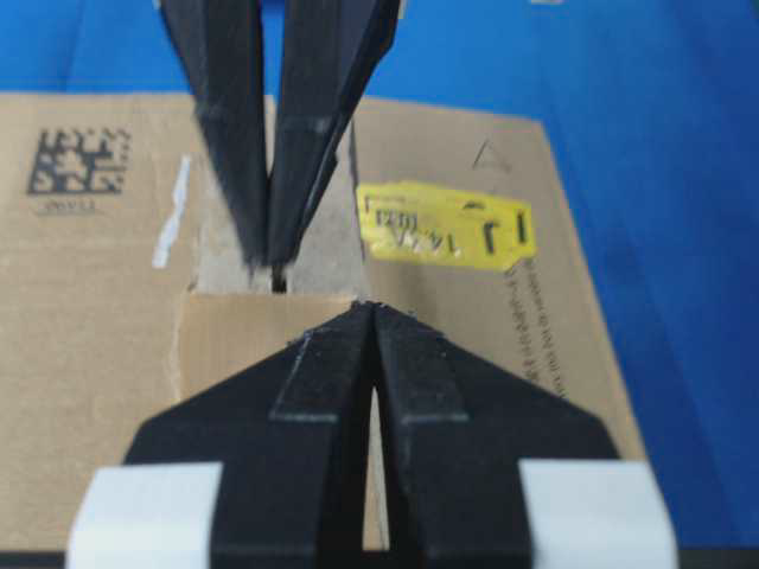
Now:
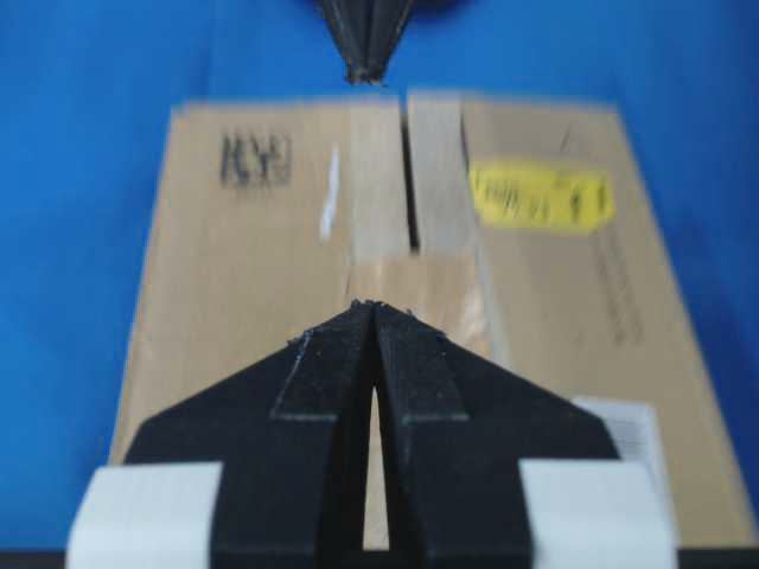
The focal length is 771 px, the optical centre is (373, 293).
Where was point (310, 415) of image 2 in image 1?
on the gripper
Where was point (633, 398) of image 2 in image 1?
hidden
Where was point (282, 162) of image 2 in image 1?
[114, 165]
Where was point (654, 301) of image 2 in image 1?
[581, 361]
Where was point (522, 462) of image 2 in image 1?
on the gripper
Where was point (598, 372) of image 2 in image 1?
hidden
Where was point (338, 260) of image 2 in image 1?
[174, 300]
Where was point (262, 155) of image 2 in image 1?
[88, 155]
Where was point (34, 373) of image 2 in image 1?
out of view
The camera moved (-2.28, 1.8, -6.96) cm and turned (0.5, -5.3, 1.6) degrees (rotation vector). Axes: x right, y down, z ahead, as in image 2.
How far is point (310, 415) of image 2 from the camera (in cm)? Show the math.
Same point in image 1: it moves with the camera, so can't triangulate
Depth by eye ≈ 9.5 cm
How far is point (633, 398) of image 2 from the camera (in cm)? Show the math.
Same point in image 1: hidden, so can't triangulate
Depth by eye ≈ 27.6 cm
